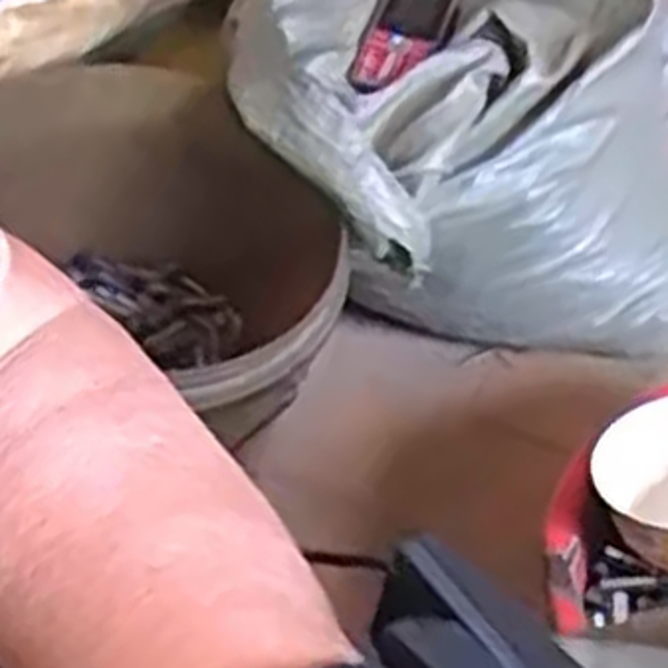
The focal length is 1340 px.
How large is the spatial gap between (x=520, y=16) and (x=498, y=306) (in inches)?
8.49

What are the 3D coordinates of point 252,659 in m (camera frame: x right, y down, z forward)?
(-0.017, 0.069, 0.293)

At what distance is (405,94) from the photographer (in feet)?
2.96

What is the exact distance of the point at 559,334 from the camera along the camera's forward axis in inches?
42.73

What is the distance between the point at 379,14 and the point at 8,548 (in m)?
0.72

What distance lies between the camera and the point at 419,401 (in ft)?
3.73

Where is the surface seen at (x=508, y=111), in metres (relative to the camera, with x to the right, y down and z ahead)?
(0.120, -0.153, 0.910)

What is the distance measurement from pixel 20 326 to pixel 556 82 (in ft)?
2.07

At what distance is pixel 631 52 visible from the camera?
910 mm

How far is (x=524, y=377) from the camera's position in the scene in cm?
110.3

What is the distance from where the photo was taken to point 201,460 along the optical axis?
0.34 meters

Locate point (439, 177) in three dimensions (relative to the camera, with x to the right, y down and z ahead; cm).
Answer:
(7.0, -10.4, 88.1)

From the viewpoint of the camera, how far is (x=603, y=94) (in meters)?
0.93

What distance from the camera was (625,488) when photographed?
81.3cm

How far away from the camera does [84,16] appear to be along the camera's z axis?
1.03 metres

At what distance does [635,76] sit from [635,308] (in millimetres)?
214

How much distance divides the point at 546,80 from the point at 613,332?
267 millimetres
